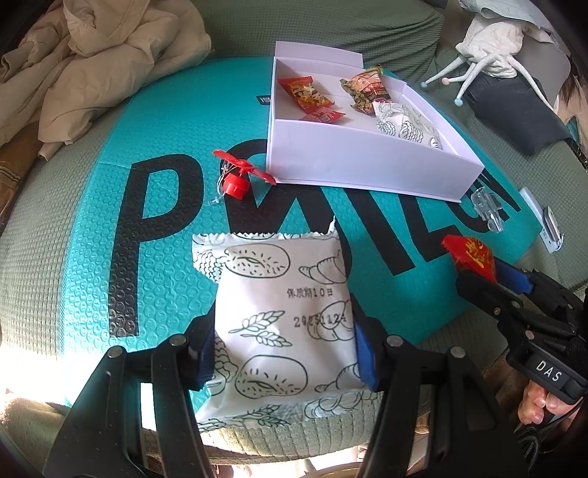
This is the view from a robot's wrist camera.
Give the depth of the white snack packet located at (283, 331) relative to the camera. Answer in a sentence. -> The camera is 0.077 m from the white snack packet located at (283, 331).
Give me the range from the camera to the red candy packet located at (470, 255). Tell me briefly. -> 0.111 m or so.
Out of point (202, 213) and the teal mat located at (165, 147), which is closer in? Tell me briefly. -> Point (202, 213), it seems.
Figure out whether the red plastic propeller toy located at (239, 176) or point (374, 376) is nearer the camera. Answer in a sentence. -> The closer one is point (374, 376).
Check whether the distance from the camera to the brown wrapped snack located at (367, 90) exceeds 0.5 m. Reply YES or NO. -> NO
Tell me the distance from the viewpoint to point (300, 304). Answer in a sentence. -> The camera is 0.083 m from point (300, 304).
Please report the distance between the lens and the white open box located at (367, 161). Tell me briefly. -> Looks like 0.168 m.
